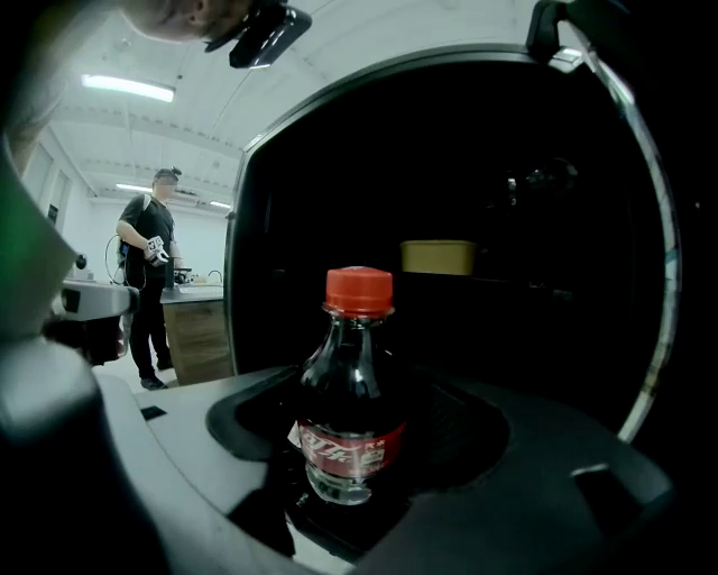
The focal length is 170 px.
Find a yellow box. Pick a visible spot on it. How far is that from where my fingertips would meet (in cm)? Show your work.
Where the fingertips would meet: pixel (349, 363), depth ≈ 10.7 cm
Yellow box: pixel (439, 257), depth ≈ 20.2 cm
Forward = object depth - fingertip depth = 20.2 - 10.7 = 9.5 cm
Right of the fingertips ≈ 10.8 cm
Down from the fingertips ≈ -8.6 cm
Distance = √(forward² + right² + down²) = √(9.5² + 10.8² + (-8.6)²) = 16.8 cm
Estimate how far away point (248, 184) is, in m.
0.18
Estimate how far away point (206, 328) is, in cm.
57.2
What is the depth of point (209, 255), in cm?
390.9
